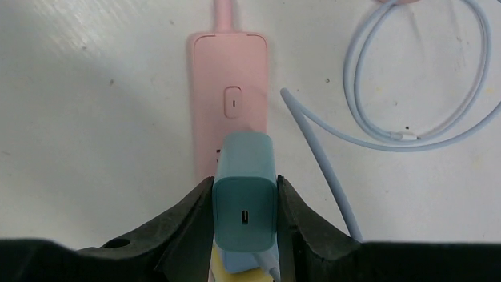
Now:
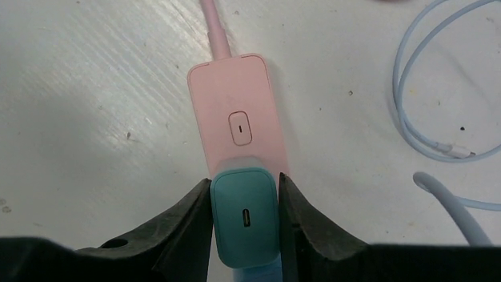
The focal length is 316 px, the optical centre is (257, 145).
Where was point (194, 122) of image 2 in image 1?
[180, 82]
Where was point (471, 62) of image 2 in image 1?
[432, 73]
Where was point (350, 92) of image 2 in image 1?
[328, 80]
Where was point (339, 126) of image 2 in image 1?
[311, 108]
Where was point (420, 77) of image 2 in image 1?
[389, 77]
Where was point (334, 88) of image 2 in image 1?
[315, 73]
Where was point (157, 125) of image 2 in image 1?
[142, 77]
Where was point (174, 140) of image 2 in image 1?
[157, 95]
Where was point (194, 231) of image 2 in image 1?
on the gripper
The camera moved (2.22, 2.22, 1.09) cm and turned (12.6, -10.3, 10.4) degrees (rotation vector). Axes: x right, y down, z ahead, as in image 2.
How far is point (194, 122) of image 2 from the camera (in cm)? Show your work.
Match in image 1: (180, 82)
Lens distortion: small
Without the rotation = (180, 82) rotated by (-12.6, 10.3, -10.4) degrees = (235, 162)
Parallax in x = 235 - 194 = 41 px
Pixels from centre = 235 - 257 = -22 px
Depth = (focal length * move right - pixels from centre * move ahead) / parallax = (316 * 2.22 - (-22) * 1.09) / 41 = (701.52 - (-23.98)) / 41 = 725.5 / 41 = 17.7 cm
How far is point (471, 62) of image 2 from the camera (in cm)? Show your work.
Match in image 1: (432, 73)
Lens distortion: small
Without the rotation = (432, 73) rotated by (-12.6, 10.3, -10.4) degrees = (494, 101)
Parallax in y = 101 - 62 = 39 px
Pixels from centre = 101 - 145 = -44 px
Depth = (focal length * move down - pixels from centre * move ahead) / parallax = (316 * 2.22 - (-44) * 1.09) / 39 = (701.52 - (-47.96)) / 39 = 749.48 / 39 = 19.2 cm
